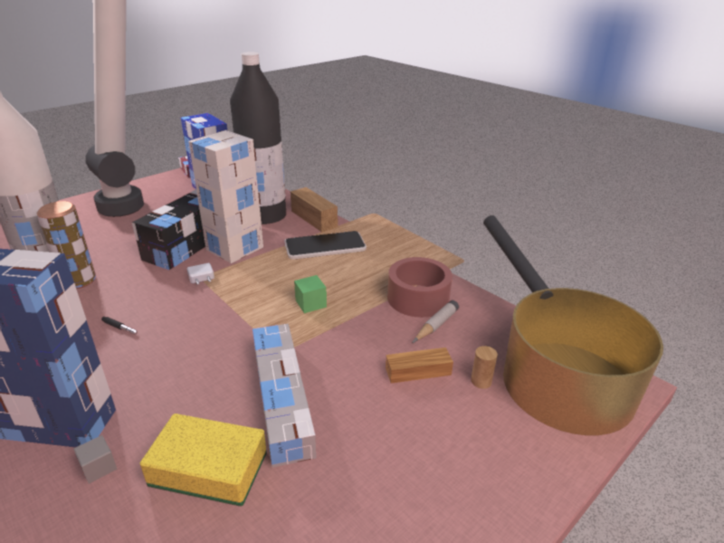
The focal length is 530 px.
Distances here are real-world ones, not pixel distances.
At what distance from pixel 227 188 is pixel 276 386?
0.381 meters

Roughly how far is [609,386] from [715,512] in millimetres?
1224

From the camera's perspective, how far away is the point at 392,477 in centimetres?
57.1

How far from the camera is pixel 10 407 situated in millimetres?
574

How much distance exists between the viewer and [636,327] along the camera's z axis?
0.672m

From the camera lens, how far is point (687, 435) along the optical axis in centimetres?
166.4

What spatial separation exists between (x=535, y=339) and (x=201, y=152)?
0.584m

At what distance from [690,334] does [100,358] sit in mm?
2140

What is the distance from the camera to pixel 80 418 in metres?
0.574

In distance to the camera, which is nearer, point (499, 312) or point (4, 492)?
point (4, 492)

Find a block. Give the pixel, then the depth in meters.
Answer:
(310, 293), 0.801 meters

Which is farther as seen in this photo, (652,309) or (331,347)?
(652,309)

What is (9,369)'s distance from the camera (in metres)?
0.541

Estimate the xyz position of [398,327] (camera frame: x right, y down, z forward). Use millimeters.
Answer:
(54, 82, 789)

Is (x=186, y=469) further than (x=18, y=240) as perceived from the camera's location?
No

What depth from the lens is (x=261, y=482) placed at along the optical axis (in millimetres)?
564

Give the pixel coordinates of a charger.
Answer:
[200,273]

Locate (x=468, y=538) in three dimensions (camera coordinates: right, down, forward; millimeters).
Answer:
(102, 258, 514)

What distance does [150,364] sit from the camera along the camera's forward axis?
715 millimetres
